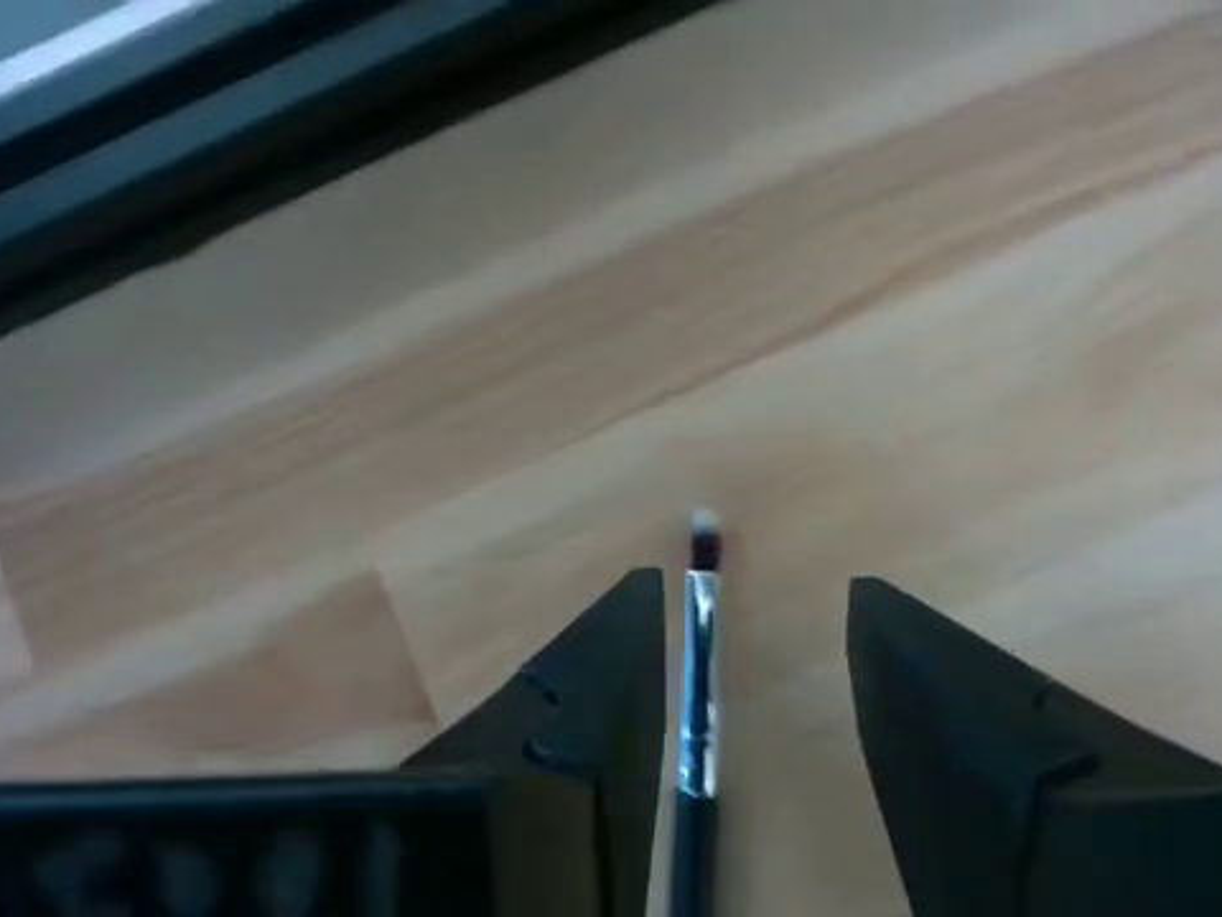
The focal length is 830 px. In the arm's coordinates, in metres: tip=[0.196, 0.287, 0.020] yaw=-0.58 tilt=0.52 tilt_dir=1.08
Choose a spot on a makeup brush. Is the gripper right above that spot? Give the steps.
Makeup brush: pixel (698, 686)
Going straight down, the gripper lands at: (767, 609)
Offset right in the picture ≈ -0.010 m
Offset up in the picture ≈ -0.010 m
Picture right, in the arm's axes = (cos(yaw), sin(yaw)) = (cos(-0.58), sin(-0.58)) = (0.836, -0.548)
Picture up, in the arm's axes = (-sin(yaw), cos(yaw)) = (0.548, 0.836)
Move = offset right × picture right + offset up × picture up = -0.010 × (0.836, -0.548) + (-0.010) × (0.548, 0.836) = (-0.014, -0.003) m
Target = tip + move = (0.196, 0.287) + (-0.014, -0.003) = (0.182, 0.284) m
Distance to move = √((-0.014)² + (-0.003)²) = 0.014 m
Lined up (within 0.02 m)? 0.014 < 0.02, so yes
